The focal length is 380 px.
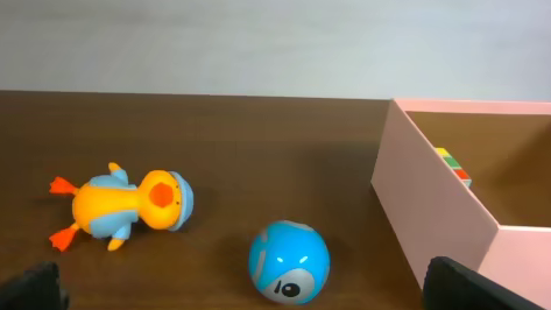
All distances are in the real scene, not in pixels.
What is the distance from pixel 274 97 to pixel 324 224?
306 millimetres

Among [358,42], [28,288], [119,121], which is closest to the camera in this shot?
[28,288]

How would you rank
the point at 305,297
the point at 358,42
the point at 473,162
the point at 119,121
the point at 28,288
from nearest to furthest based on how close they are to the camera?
the point at 28,288
the point at 305,297
the point at 473,162
the point at 119,121
the point at 358,42

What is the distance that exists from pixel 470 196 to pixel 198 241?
21.7 cm

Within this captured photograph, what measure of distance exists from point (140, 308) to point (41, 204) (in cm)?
17.0

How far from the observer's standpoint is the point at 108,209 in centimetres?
30.3

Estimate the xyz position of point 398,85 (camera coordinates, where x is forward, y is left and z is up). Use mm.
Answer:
(633, -201, 114)

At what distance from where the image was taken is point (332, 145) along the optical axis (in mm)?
502

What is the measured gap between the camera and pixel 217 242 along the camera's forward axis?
0.336 m

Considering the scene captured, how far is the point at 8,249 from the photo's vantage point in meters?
0.308

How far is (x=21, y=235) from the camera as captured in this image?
32.3cm

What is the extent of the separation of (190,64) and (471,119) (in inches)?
15.72

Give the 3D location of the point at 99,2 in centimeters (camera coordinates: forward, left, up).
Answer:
(52.8, 25.8, 22.2)

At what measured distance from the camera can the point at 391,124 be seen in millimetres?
380

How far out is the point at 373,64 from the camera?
0.611 metres

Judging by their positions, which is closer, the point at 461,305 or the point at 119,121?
the point at 461,305

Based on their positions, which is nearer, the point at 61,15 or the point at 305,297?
the point at 305,297

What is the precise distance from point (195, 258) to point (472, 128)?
30.2 cm

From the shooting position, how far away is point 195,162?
1.458ft

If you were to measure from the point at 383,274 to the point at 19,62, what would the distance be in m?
0.603

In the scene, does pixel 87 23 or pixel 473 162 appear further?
pixel 87 23

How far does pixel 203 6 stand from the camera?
21.35 inches

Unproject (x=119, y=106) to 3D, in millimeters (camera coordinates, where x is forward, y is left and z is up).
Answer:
(558, 238, 74)
